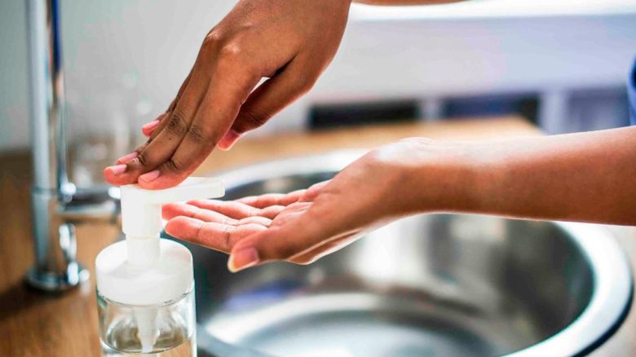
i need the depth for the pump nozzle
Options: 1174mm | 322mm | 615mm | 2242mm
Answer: 615mm
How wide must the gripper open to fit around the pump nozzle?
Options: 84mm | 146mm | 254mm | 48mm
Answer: 48mm
